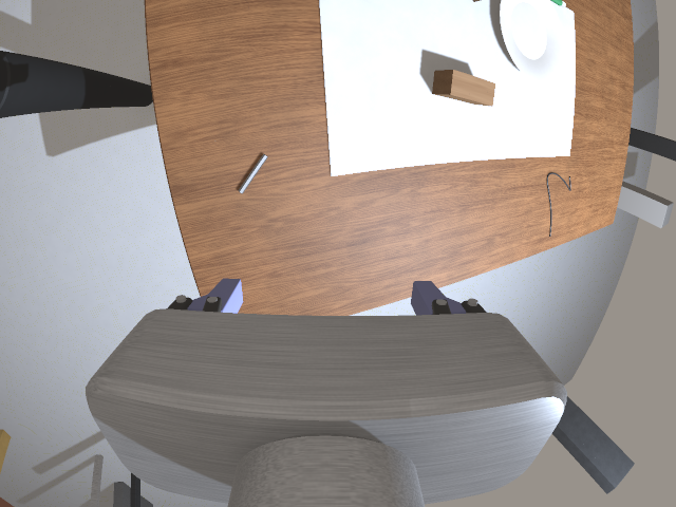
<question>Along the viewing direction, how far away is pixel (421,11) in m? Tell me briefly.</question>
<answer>About 0.344 metres from the camera.</answer>
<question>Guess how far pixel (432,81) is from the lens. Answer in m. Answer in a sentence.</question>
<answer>Pixel (432,81) sits about 0.398 metres away.</answer>
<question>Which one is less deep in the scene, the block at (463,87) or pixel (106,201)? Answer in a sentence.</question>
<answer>The nearer one is the block at (463,87).</answer>
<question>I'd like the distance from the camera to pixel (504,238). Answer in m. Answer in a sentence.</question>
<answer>I'd say 0.590 metres.</answer>
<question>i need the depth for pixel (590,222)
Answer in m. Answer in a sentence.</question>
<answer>That's 0.717 metres.</answer>
